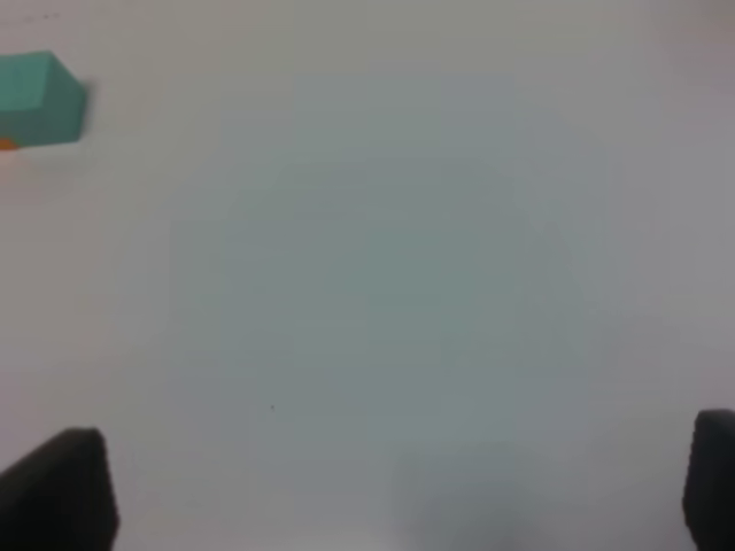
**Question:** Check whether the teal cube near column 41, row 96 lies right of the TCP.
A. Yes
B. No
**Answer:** B.

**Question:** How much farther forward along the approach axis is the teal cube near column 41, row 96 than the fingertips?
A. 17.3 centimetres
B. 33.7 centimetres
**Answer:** B.

